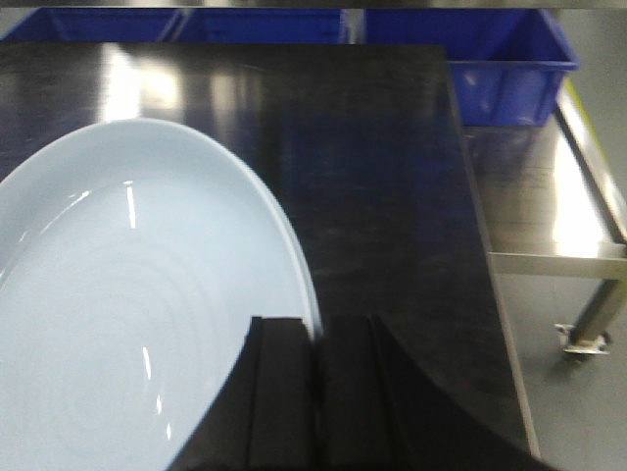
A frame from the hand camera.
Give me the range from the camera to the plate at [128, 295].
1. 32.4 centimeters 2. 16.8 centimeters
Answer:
2.
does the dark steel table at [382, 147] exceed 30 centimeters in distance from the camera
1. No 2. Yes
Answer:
2.
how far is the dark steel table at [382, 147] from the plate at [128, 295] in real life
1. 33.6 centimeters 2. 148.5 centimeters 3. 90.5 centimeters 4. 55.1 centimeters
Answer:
1.
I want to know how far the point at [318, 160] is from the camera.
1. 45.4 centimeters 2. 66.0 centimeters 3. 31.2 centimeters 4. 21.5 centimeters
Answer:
1.
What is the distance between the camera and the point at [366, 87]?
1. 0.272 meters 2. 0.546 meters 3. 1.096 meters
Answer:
2.
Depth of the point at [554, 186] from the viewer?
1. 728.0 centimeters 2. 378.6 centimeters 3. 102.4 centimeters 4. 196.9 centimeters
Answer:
3.
